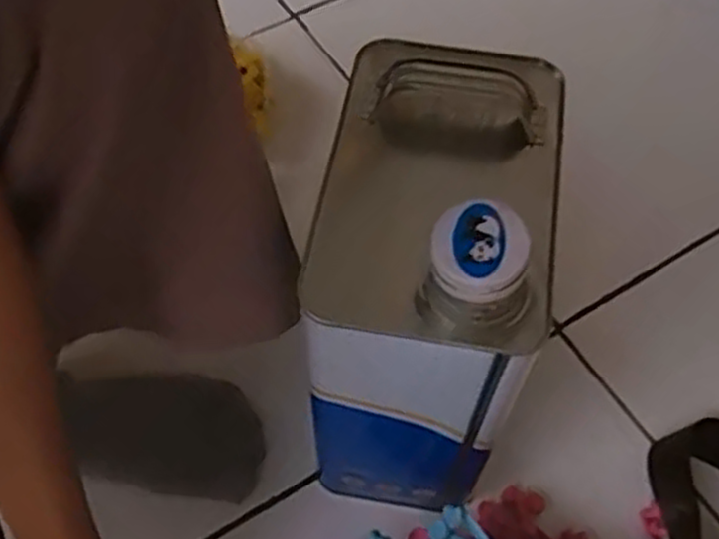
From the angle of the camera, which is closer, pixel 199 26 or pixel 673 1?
pixel 199 26

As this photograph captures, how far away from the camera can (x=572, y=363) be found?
22.41 inches

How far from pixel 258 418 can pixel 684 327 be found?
430mm

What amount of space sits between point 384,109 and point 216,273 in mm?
123

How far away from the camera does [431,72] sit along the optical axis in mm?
373

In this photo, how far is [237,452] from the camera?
0.529 metres

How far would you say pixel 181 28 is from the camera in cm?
26.6

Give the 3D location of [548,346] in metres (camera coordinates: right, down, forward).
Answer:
(0.140, 0.057, 0.575)

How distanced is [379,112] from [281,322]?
11.6 centimetres

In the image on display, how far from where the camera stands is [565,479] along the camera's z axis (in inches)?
20.88

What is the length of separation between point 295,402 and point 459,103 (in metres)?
0.254

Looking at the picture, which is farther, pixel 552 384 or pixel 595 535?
pixel 552 384

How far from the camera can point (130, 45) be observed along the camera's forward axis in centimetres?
25.6

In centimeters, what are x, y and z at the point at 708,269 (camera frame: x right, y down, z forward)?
(32.0, 0.0, 71.2)

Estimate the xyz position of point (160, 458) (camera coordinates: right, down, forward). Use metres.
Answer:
(-0.134, 0.127, 0.527)

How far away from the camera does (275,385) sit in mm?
543

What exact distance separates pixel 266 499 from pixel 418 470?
102 mm

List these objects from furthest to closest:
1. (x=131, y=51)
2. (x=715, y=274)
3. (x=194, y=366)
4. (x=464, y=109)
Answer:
1. (x=715, y=274)
2. (x=194, y=366)
3. (x=464, y=109)
4. (x=131, y=51)

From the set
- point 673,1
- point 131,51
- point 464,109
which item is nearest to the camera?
point 131,51

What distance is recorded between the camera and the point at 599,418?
0.547 metres

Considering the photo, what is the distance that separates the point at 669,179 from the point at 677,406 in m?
0.217

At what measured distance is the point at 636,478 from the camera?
0.516 m

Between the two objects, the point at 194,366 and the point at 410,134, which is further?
the point at 194,366
